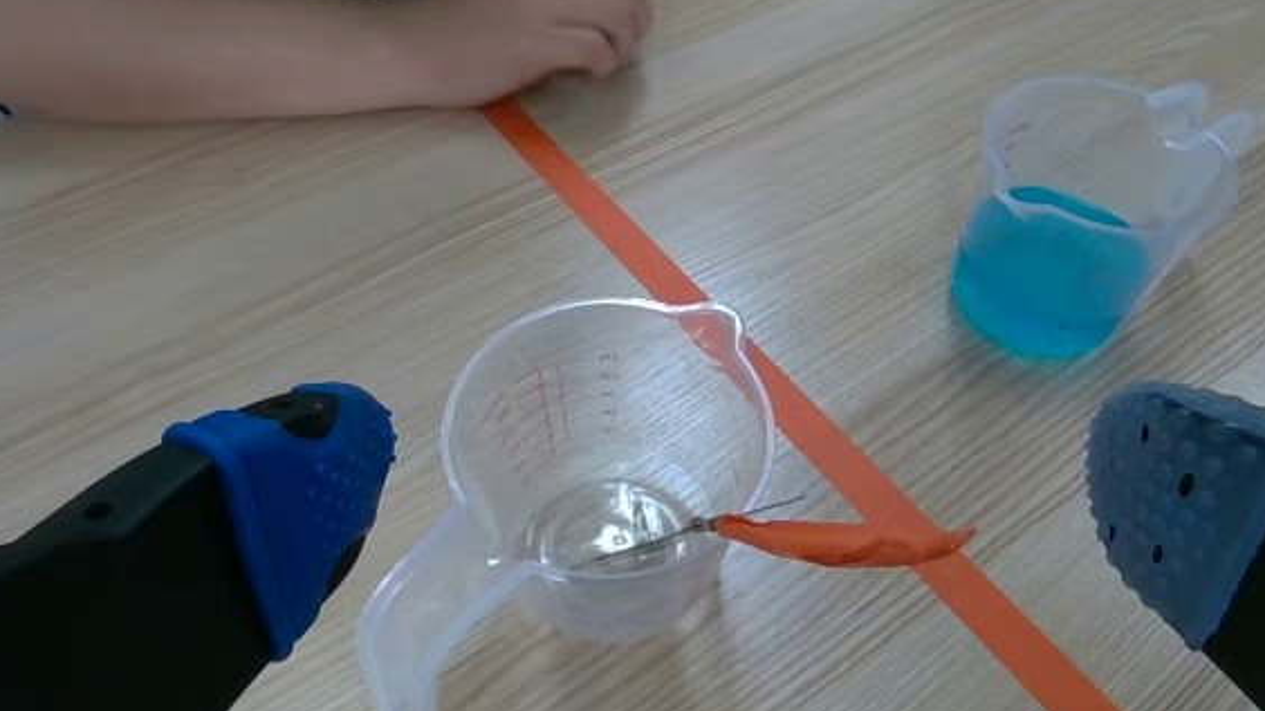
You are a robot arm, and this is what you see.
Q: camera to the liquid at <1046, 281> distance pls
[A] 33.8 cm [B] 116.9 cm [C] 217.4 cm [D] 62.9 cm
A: [A] 33.8 cm
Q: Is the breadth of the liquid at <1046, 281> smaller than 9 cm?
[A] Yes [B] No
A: [A] Yes
